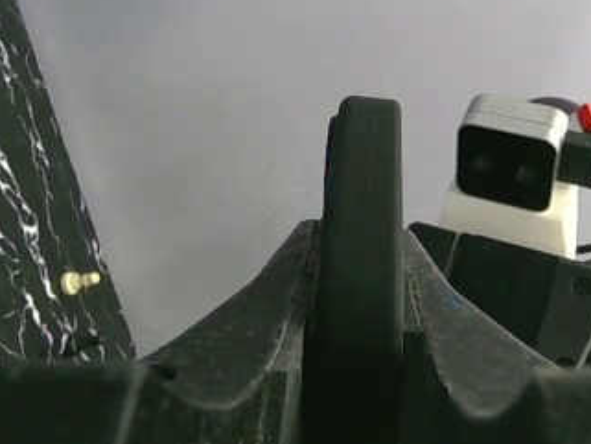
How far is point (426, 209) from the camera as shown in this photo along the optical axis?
2.470ft

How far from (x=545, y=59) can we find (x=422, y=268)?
2.066 ft

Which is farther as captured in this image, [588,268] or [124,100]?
[124,100]

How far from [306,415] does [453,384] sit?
30mm

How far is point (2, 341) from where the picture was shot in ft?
1.968

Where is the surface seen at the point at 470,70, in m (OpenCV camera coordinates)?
(0.174, -0.150, 0.697)

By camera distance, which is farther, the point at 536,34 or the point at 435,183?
the point at 435,183

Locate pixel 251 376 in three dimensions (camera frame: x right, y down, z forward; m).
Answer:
(-0.004, 0.015, 0.075)

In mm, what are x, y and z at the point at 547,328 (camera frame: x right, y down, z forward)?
(94, 40, 265)

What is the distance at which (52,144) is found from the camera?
2.417 ft

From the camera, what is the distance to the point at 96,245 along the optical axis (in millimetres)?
788

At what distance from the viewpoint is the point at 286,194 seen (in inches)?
30.54

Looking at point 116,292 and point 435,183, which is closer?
point 435,183

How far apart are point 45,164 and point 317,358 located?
0.671 meters

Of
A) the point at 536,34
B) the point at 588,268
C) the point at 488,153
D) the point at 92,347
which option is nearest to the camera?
the point at 588,268

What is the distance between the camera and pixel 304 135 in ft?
2.469

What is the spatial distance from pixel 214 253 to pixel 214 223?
3.4 cm

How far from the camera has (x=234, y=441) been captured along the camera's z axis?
48 millimetres

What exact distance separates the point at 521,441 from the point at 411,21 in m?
0.696

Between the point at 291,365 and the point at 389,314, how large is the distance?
2.0cm

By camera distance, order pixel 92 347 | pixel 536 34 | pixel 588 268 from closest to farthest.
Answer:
pixel 588 268
pixel 536 34
pixel 92 347

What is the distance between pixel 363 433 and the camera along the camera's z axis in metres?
0.095

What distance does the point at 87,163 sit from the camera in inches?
30.93
